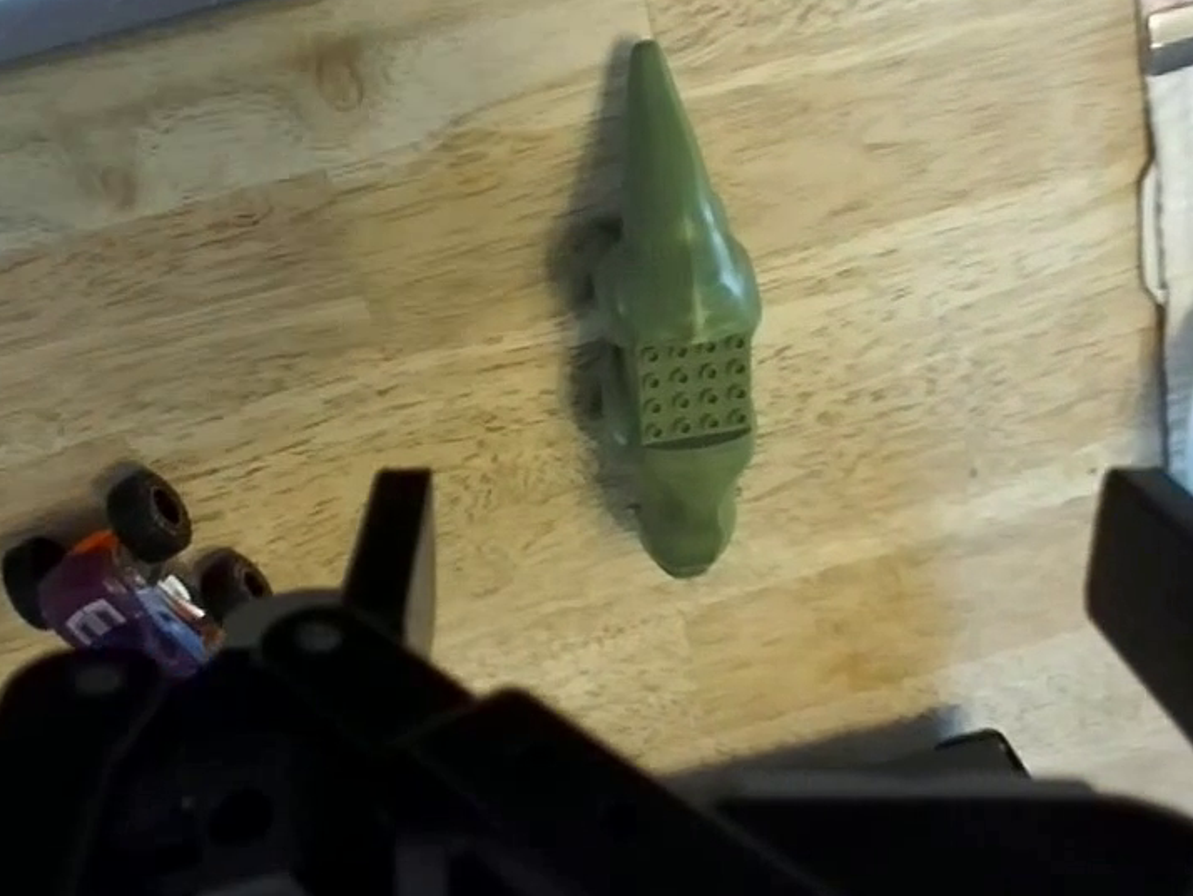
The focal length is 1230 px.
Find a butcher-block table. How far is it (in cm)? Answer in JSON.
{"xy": [214, 301], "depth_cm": 35.9}
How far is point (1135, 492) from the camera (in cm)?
14.9
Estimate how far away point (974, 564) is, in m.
0.449
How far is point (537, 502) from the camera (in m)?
0.408
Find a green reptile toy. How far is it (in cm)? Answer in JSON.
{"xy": [689, 311], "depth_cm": 32.1}
